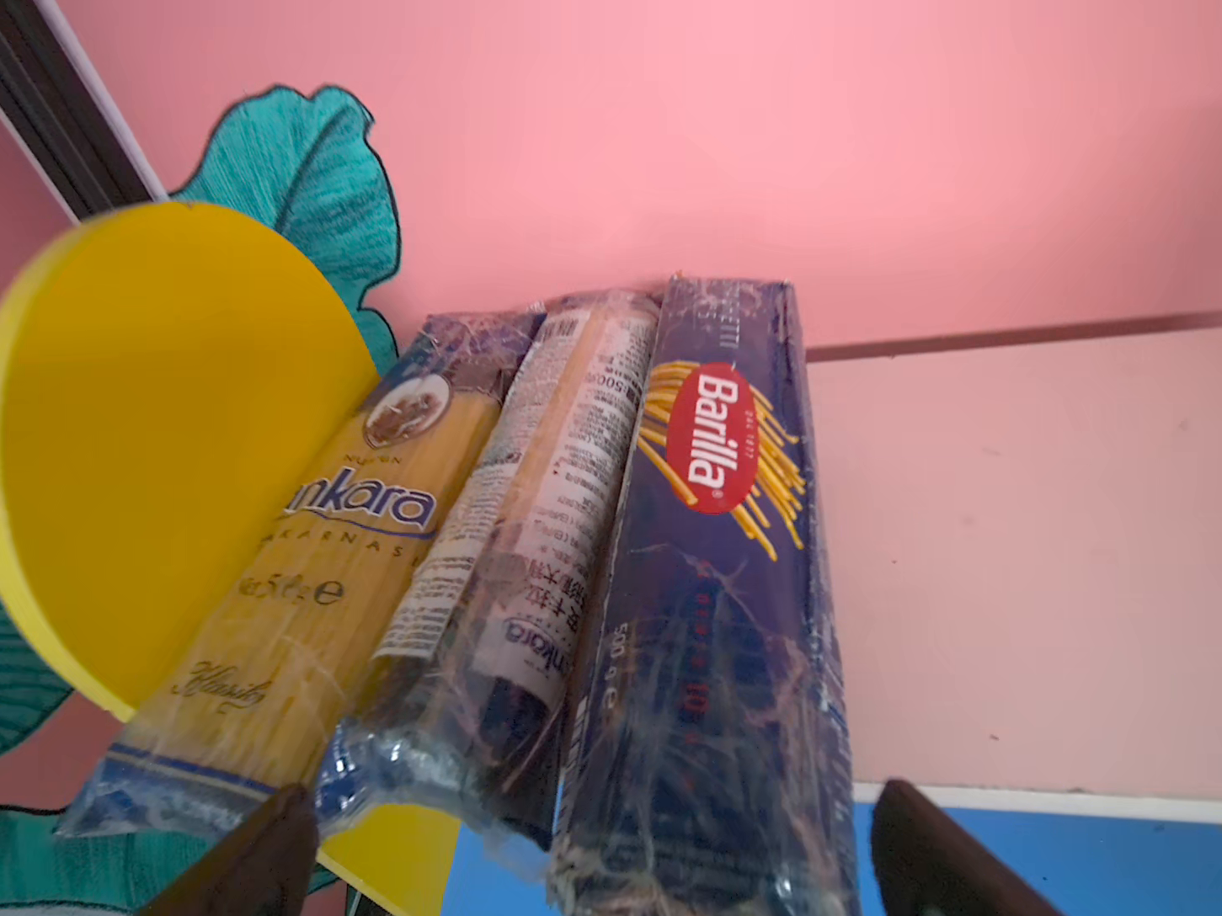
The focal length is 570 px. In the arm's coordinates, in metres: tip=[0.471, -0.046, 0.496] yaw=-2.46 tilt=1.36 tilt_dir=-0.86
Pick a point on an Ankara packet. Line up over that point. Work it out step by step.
Ankara packet: at (320, 561)
Where the gripper would land: (614, 890)
Offset right in the image ≈ -0.104 m
Offset up in the image ≈ 0.102 m
Image right, in the arm's axes = (cos(yaw), sin(yaw)) = (cos(-2.46), sin(-2.46)) = (-0.777, -0.630)
Image up, in the arm's axes = (-sin(yaw), cos(yaw)) = (0.630, -0.777)
Move = offset right * image right + offset up * image up = -0.104 * (-0.777, -0.630) + 0.102 * (0.630, -0.777) = (0.145, -0.014) m
Goal = tip + move = (0.471, -0.046) + (0.145, -0.014) = (0.616, -0.060) m
Length of the move = sqrt(0.145^2 + (-0.014)^2) = 0.146 m
Lined up before moving (within 0.02 m)? 0.146 >= 0.02, so no
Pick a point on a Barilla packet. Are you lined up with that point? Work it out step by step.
Barilla packet: at (716, 612)
Where the gripper would land: (614, 890)
Offset right in the image ≈ 0.031 m
Offset up in the image ≈ 0.057 m
Image right, in the arm's axes = (cos(yaw), sin(yaw)) = (cos(-2.46), sin(-2.46)) = (-0.777, -0.630)
Image up, in the arm's axes = (-sin(yaw), cos(yaw)) = (0.630, -0.777)
Move = offset right * image right + offset up * image up = 0.031 * (-0.777, -0.630) + 0.057 * (0.630, -0.777) = (0.012, -0.064) m
Goal = tip + move = (0.471, -0.046) + (0.012, -0.064) = (0.483, -0.110) m
Length of the move = sqrt(0.012^2 + (-0.064)^2) = 0.065 m
Lined up (within 0.02 m)? 0.065 >= 0.02, so no
